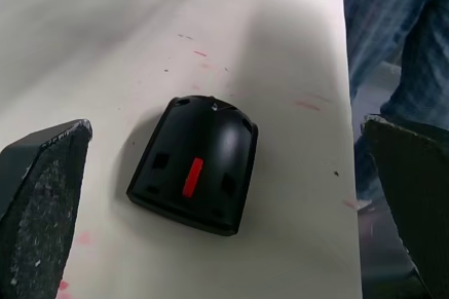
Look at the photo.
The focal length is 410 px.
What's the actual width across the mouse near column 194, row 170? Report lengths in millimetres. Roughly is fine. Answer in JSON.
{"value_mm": 57}
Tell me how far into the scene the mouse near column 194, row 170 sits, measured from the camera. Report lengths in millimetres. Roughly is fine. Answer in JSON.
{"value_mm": 198}
